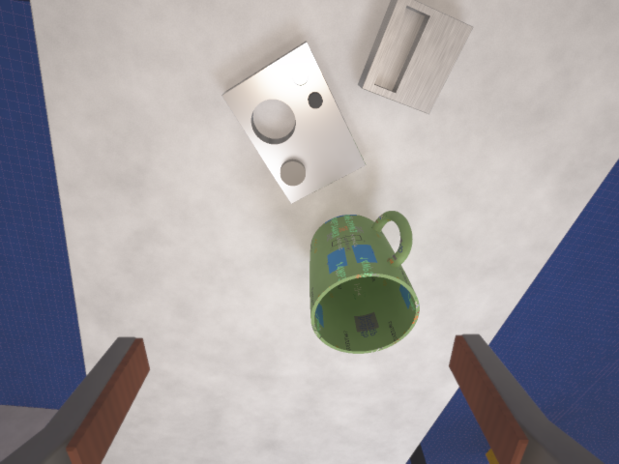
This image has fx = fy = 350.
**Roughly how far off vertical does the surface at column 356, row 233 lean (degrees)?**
3

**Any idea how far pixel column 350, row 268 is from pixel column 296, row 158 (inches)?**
4.3

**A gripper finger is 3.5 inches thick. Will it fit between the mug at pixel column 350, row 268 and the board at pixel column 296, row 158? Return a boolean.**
False

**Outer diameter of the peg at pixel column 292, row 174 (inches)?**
0.9

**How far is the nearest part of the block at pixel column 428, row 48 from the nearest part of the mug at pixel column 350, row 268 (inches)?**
3.4

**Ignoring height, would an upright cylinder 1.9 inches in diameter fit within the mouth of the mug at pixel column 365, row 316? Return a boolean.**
True

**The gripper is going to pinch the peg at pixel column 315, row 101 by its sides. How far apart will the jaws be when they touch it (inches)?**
0.5

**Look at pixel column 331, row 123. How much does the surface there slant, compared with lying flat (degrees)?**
0

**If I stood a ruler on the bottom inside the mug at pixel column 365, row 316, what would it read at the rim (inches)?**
4.1

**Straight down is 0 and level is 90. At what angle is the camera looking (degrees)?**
31

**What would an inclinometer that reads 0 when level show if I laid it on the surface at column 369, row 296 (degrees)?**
87

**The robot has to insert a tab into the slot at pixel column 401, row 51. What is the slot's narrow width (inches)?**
0.8

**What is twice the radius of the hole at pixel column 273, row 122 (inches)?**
1.5

